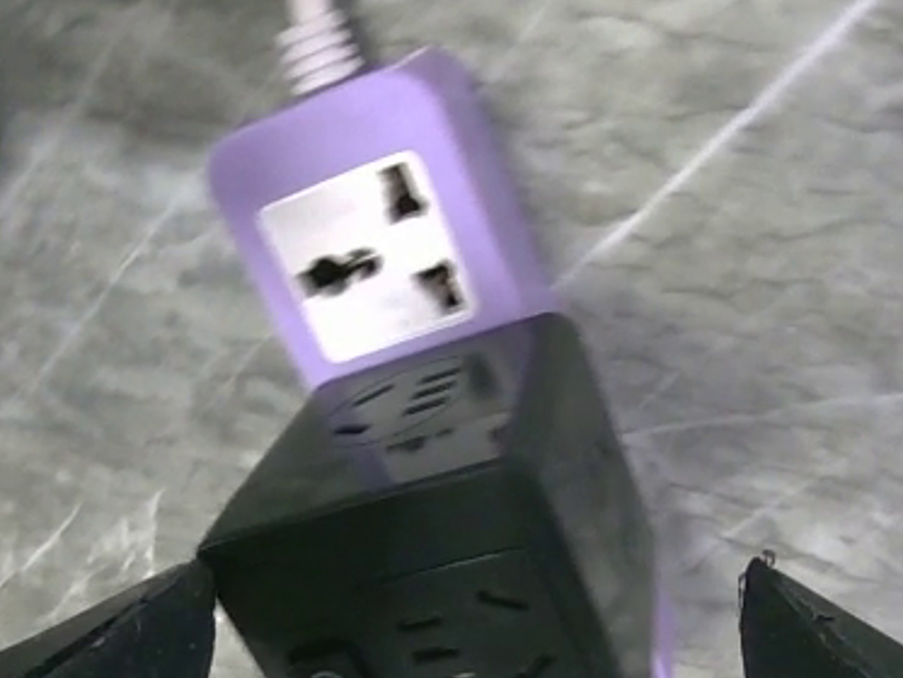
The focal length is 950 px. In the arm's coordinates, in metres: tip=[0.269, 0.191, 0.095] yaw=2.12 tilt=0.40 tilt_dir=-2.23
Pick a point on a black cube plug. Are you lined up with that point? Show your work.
Black cube plug: at (451, 558)
Going straight down, the gripper lands at: (471, 585)
Offset right in the picture: about -0.001 m
Offset up in the picture: about 0.010 m
Picture right, in the arm's axes = (cos(yaw), sin(yaw)) = (cos(2.12), sin(2.12)) = (-0.522, 0.853)
Picture up, in the arm's axes = (-sin(yaw), cos(yaw)) = (-0.853, -0.522)
Move = offset right * picture right + offset up * picture up = -0.001 * (-0.522, 0.853) + 0.010 * (-0.853, -0.522) = (-0.008, -0.006) m
Goal = tip + move = (0.269, 0.191) + (-0.008, -0.006) = (0.261, 0.185) m
Length of the move = sqrt((-0.008)^2 + (-0.006)^2) = 0.010 m
Lined up (within 0.02 m)? 0.010 < 0.02, so yes
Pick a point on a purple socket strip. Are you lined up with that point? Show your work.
Purple socket strip: at (366, 233)
Going straight down, the gripper lands at: (471, 585)
Offset right in the picture: about -0.029 m
Offset up in the picture: about 0.040 m
Picture right, in the arm's axes = (cos(yaw), sin(yaw)) = (cos(2.12), sin(2.12)) = (-0.522, 0.853)
Picture up, in the arm's axes = (-sin(yaw), cos(yaw)) = (-0.853, -0.522)
Move = offset right * picture right + offset up * picture up = -0.029 * (-0.522, 0.853) + 0.040 * (-0.853, -0.522) = (-0.019, -0.046) m
Goal = tip + move = (0.269, 0.191) + (-0.019, -0.046) = (0.250, 0.145) m
Length of the move = sqrt((-0.019)^2 + (-0.046)^2) = 0.050 m
Lined up (within 0.02 m)? 0.050 >= 0.02, so no
